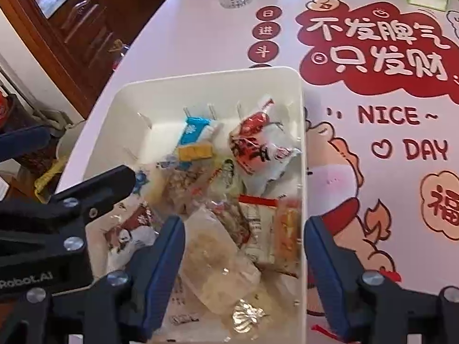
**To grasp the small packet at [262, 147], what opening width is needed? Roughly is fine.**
6 centimeters

